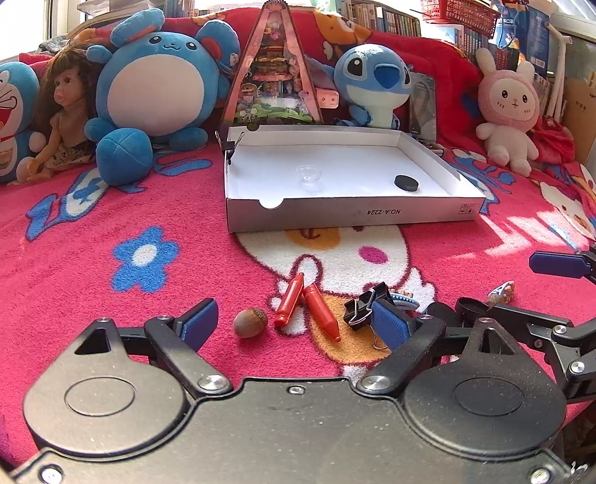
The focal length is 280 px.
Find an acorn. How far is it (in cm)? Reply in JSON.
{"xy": [250, 322], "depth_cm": 16.1}
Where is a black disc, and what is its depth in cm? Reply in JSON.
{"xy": [406, 182], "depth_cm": 34.2}
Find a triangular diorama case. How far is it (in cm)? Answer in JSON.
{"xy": [276, 75], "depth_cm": 39.2}
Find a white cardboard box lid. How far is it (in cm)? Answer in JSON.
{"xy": [346, 220], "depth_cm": 25.9}
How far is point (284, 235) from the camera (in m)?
0.249
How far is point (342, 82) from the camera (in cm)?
41.9
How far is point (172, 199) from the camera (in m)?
0.279
